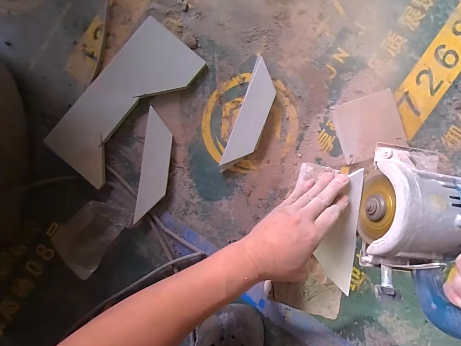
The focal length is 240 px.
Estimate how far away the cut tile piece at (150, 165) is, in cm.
40.4
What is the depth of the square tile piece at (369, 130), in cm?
39.7
